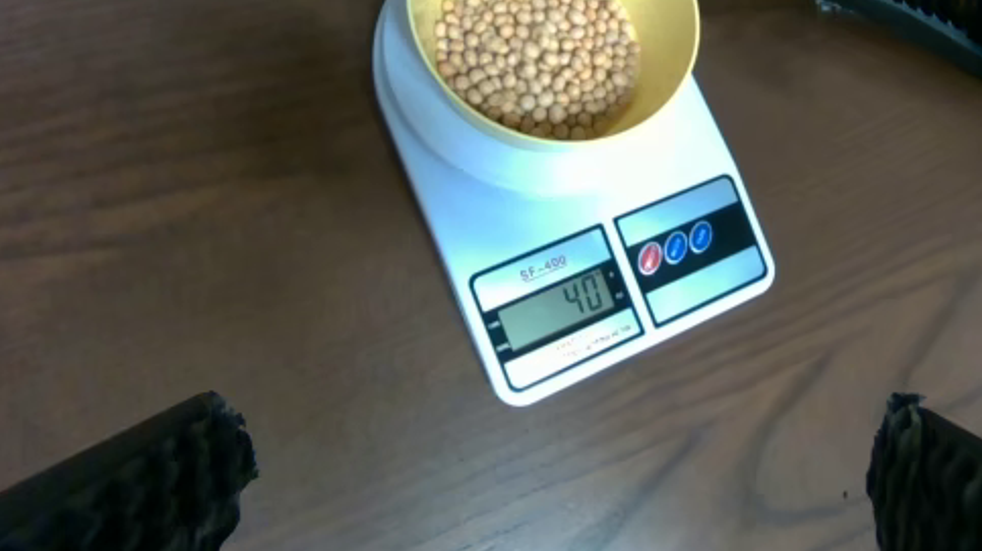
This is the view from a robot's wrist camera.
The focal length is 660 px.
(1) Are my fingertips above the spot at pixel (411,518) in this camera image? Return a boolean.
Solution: true
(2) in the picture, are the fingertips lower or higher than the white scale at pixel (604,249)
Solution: lower
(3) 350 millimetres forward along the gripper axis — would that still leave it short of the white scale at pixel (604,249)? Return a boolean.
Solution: false
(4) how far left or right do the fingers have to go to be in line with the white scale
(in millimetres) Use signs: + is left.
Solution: -18
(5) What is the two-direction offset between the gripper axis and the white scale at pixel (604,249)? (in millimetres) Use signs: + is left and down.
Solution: -18, 79
